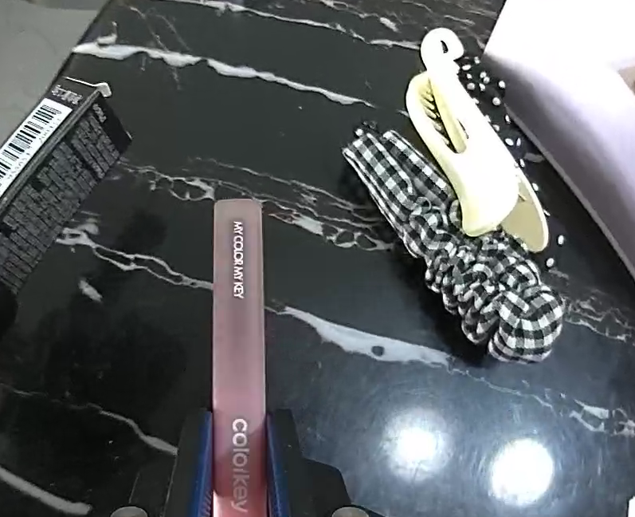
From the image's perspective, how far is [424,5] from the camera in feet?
0.73

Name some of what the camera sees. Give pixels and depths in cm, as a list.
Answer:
- slim pink Colorkey tube (240, 324): 11.8 cm

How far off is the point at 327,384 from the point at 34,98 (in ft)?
1.82

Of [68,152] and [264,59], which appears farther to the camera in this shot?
[264,59]

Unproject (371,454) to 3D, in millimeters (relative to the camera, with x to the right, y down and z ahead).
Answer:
(19, 62, 147)

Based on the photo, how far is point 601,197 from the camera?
0.583 feet

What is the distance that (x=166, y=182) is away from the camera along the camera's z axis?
17.4 cm

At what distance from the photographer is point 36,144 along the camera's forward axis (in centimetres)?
11.0

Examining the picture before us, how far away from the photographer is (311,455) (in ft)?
0.48

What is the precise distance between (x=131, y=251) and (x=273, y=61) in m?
0.10

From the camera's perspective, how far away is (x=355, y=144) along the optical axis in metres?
0.16

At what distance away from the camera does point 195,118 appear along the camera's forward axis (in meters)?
0.19

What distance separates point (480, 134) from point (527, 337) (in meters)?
0.06

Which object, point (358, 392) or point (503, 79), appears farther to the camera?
point (503, 79)

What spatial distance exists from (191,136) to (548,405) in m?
0.17

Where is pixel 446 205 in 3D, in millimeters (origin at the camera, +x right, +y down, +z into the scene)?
(42, -17, 156)

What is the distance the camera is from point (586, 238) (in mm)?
184

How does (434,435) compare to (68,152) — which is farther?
(434,435)
